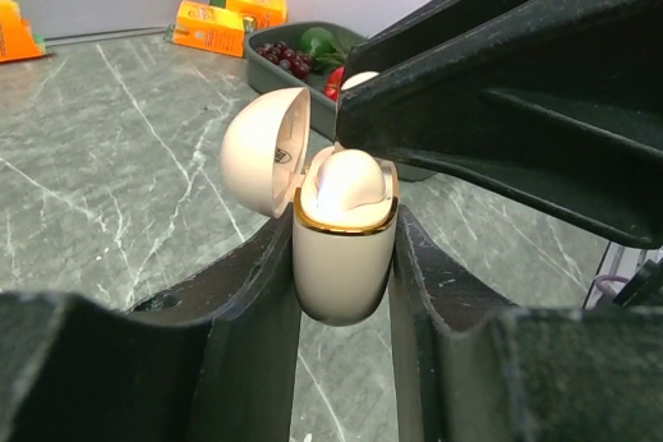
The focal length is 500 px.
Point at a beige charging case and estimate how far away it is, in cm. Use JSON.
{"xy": [341, 198], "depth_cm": 10.3}
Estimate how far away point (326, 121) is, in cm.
66.5
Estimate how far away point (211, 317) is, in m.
0.066
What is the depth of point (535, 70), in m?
0.100
